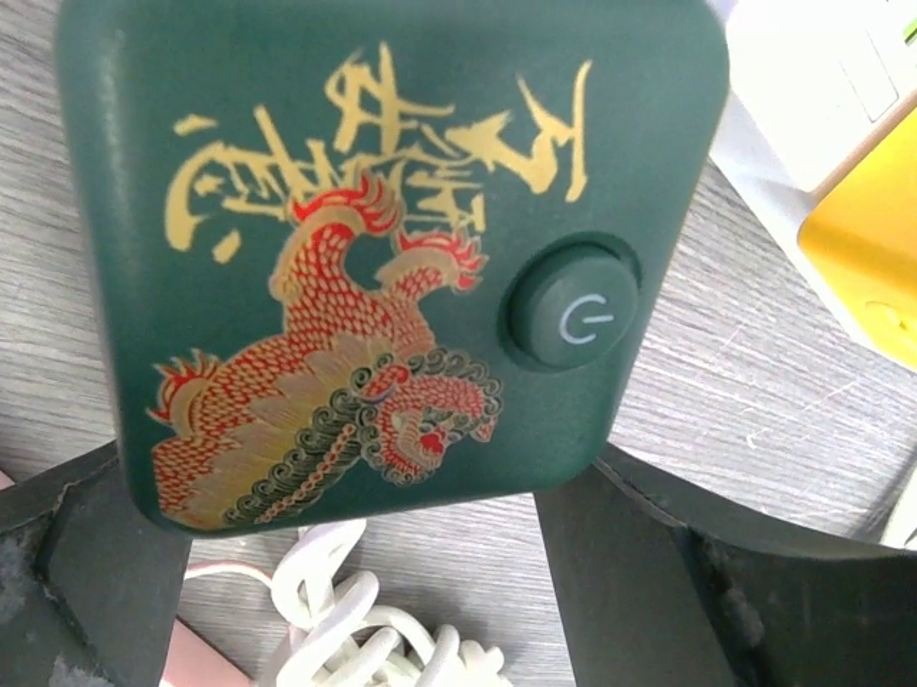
If the arm slides the yellow block near (x=903, y=274) to the right in the image, does that move it away from or toward the green block near (x=387, y=244)?
[a] away from
[b] toward
a
Moving at the same steady speed straight from the camera, which could the gripper reach first, the yellow block near (x=903, y=274) or the green block near (x=387, y=244)?
[a] the yellow block
[b] the green block
b
With a horizontal ruler's zero at the left edge of the photo, which has the larger reading, the yellow block near (x=903, y=274) or the green block near (x=387, y=244)?
[a] the yellow block
[b] the green block
a
Suppose a depth sensor's output is colored so far things are bright and near things are dark. Which of the green block near (x=387, y=244) or the yellow block near (x=903, y=274) shows up darker?
[a] the green block
[b] the yellow block
a
